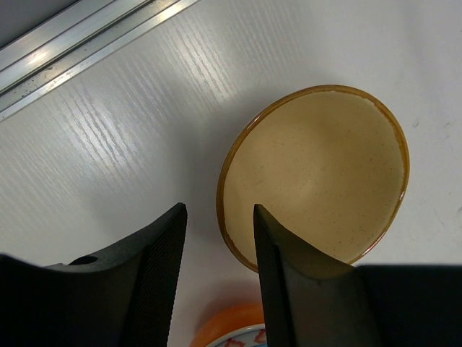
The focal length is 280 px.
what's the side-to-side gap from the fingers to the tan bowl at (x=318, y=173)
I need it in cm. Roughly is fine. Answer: 7 centimetres right.
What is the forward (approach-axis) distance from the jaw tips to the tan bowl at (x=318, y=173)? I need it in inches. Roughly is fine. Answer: Approx. 2 inches.
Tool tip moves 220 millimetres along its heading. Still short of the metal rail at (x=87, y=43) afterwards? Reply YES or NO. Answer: NO.
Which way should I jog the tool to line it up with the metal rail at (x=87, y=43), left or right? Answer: Left.
